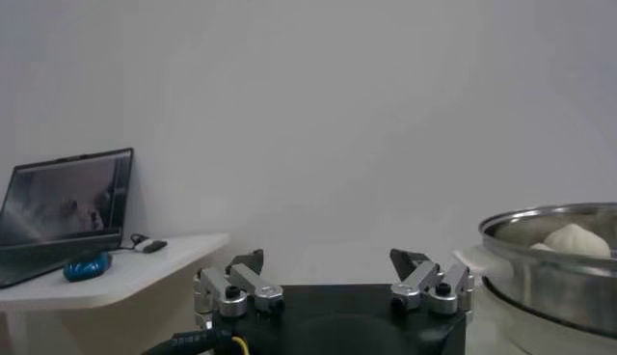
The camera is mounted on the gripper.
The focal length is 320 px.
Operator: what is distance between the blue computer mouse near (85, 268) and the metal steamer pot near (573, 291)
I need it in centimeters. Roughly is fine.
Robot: 62 cm
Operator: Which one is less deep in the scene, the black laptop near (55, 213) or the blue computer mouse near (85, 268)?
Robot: the blue computer mouse
